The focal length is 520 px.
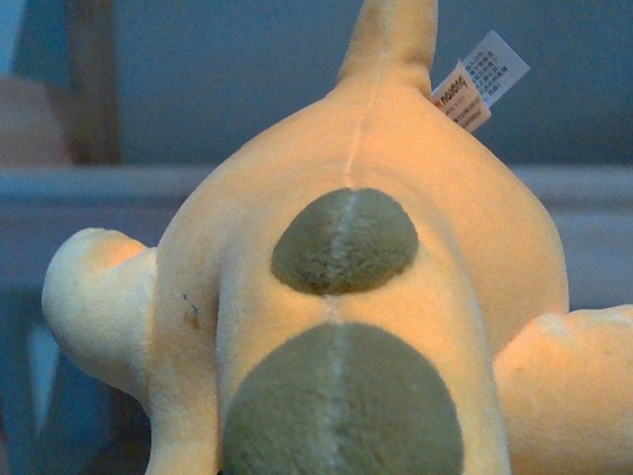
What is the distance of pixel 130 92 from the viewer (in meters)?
0.596

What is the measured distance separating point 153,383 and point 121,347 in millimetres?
16

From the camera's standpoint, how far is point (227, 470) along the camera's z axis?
0.209 feet

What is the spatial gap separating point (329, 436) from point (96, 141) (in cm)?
55.8

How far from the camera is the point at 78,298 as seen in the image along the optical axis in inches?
5.56

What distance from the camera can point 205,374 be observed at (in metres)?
0.112

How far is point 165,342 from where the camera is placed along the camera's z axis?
121 millimetres

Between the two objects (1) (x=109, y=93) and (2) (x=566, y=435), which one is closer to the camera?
(2) (x=566, y=435)

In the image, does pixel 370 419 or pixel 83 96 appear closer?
pixel 370 419

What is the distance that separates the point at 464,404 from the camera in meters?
0.066

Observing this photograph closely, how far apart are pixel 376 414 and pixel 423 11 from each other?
160mm

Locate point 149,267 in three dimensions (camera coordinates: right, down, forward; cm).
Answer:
(-4.5, 0.8, 13.6)

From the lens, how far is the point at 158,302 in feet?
0.415

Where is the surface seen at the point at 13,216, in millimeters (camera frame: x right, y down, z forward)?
(-177, -12, 293)

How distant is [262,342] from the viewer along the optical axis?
69 millimetres

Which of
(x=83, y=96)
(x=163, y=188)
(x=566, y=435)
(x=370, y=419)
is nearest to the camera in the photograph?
(x=370, y=419)

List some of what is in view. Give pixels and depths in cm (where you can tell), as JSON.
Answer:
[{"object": "rounded orange-yellow plush animal", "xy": [346, 335], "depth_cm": 6.4}, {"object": "white tag", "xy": [479, 79]}]

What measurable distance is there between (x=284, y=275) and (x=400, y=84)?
0.117m
